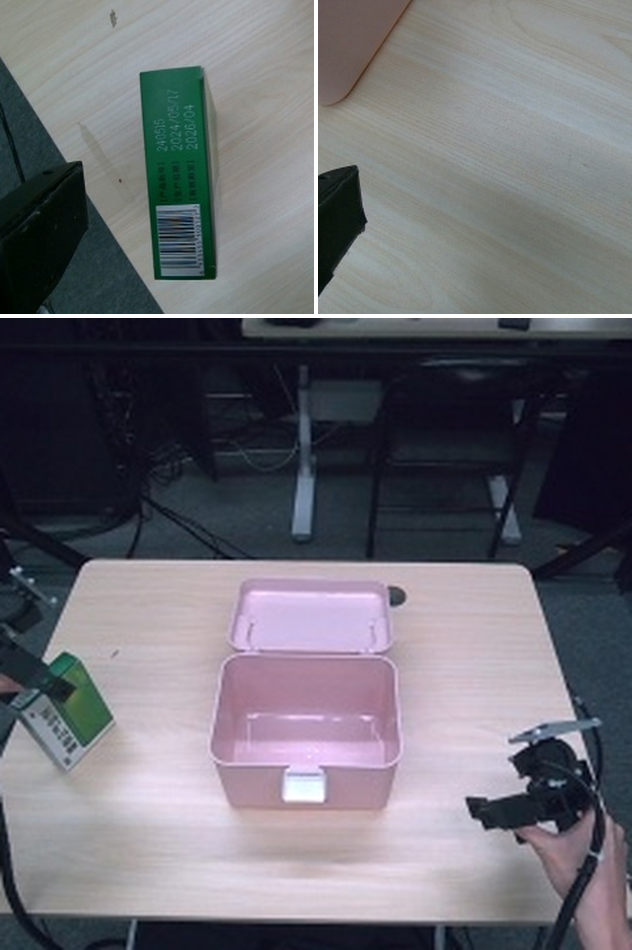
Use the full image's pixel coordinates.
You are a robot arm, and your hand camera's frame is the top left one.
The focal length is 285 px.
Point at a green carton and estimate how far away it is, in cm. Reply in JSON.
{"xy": [183, 173], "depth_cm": 12.4}
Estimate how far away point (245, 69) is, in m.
0.260
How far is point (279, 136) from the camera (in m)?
0.260
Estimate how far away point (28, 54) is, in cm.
27.3
